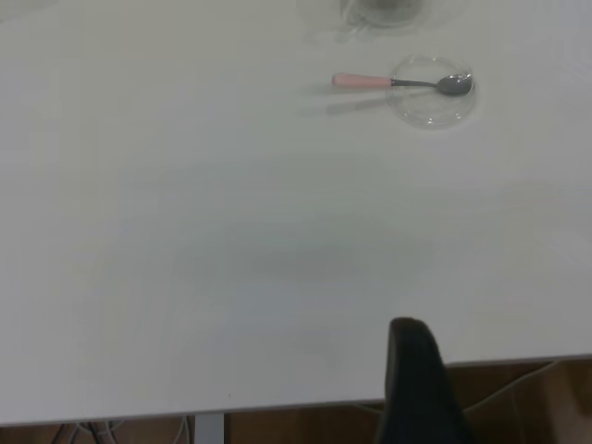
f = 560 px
Query: Depth check: which is nearer the camera, the spot at 330,22 or the spot at 267,193?
Result: The spot at 267,193.
Query: How far from the spoon at 398,82 is the spot at 198,282?
Result: About 27.4 centimeters.
Query: what depth is the spoon at 398,82 at
Result: About 56.0 centimeters.
Query: From the camera's point of view, is the spot at 499,148 or the spot at 565,318 farther away?
Result: The spot at 499,148.
Query: Along the viewing direction, how far away is the spot at 198,282?
Result: About 49.0 centimeters.
